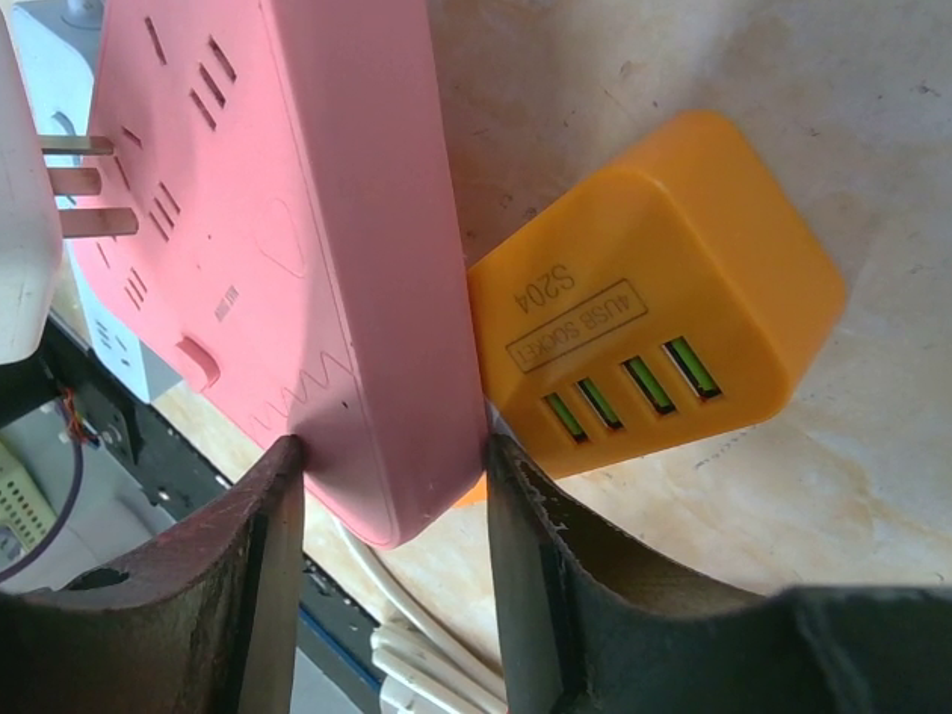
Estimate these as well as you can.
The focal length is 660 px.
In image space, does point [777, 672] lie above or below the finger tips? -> Point [777, 672] appears below the finger tips in the image.
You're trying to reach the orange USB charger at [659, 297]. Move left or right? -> right
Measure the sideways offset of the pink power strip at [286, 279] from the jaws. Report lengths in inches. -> About 0.8 in to the left.
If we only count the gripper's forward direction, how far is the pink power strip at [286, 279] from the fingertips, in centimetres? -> About 0.5 cm, forward only.
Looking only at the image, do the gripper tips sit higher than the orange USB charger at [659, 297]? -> No.
